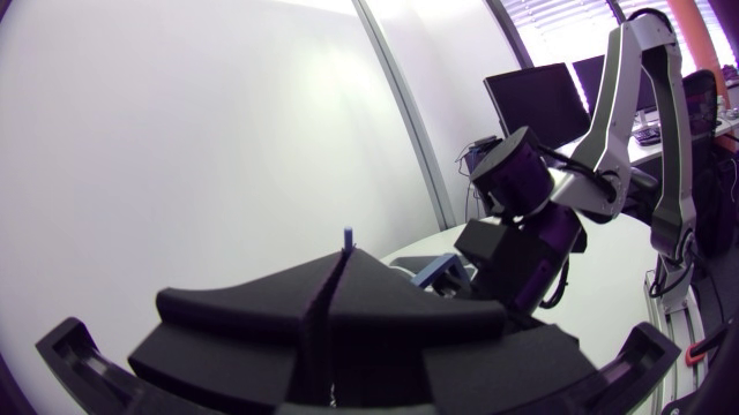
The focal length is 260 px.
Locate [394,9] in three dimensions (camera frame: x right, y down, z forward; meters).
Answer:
(0.277, -1.394, 1.687)

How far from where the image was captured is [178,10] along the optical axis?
60.7 cm

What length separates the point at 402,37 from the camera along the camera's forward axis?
5.362 feet

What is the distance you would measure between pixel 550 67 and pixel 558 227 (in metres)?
1.479

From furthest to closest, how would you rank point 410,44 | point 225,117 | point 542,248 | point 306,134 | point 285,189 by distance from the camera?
point 410,44
point 306,134
point 285,189
point 225,117
point 542,248

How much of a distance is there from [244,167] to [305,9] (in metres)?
0.856

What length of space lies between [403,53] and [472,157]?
0.835 m

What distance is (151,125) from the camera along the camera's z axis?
0.550 m

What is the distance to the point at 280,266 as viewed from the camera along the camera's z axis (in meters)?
0.755

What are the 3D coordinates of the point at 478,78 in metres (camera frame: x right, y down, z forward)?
(1.002, -0.915, 1.891)

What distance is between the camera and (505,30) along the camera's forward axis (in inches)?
66.59

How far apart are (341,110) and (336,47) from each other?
34.9 centimetres

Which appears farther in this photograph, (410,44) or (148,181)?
(410,44)

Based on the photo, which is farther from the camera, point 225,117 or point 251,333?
point 225,117

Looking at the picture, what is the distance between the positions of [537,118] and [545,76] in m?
0.282

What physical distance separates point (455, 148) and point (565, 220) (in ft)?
5.571

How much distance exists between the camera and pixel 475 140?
2.027 metres

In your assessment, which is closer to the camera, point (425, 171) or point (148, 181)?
point (148, 181)

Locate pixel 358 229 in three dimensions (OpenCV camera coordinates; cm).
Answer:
(-0.1, 16.2, 100.6)

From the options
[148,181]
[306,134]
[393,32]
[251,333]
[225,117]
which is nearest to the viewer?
[251,333]

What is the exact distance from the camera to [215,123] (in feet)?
2.274

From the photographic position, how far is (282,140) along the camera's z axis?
0.852 metres

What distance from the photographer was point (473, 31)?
1793 millimetres
